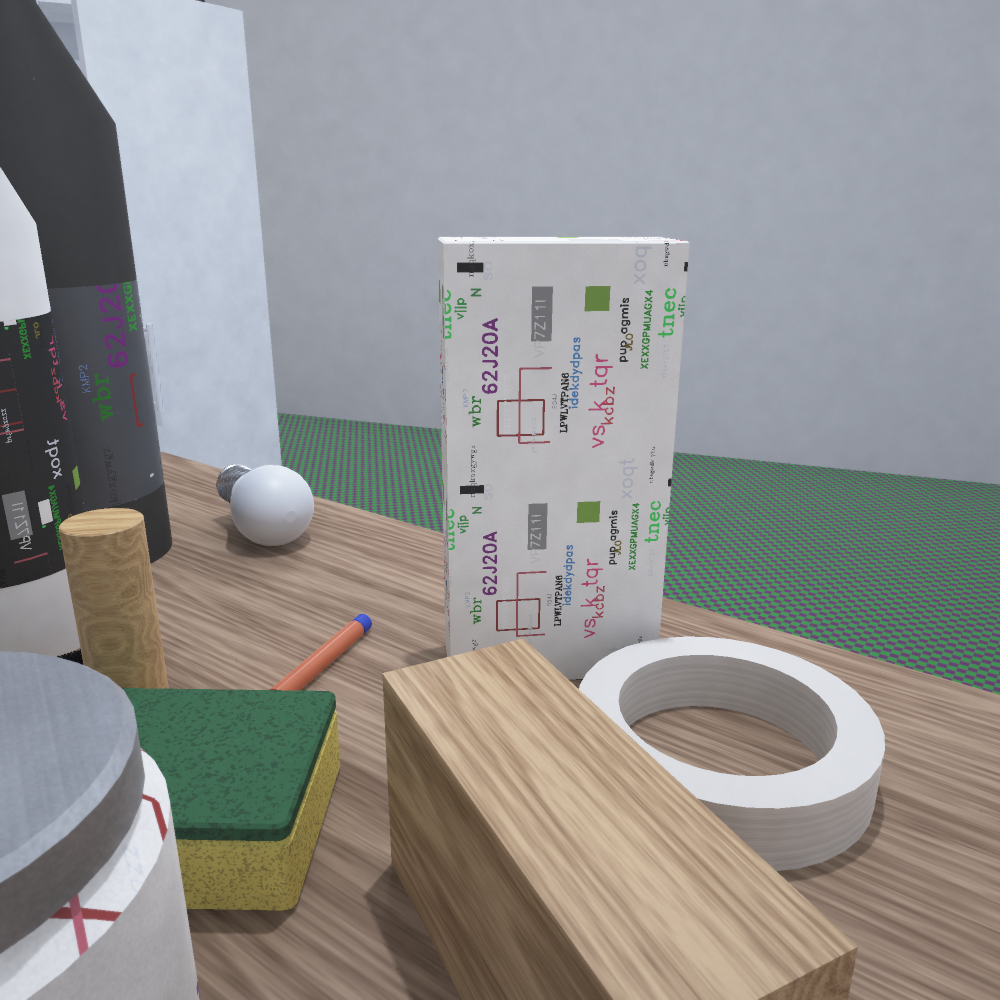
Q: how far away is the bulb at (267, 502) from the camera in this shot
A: around 47.8cm
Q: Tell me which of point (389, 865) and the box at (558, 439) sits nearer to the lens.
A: point (389, 865)
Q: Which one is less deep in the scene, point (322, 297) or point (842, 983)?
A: point (842, 983)
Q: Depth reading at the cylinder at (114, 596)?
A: around 29.1cm
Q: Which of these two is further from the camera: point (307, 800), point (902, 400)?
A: point (902, 400)
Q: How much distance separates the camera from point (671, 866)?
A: around 17.1cm
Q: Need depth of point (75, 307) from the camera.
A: around 41.6cm
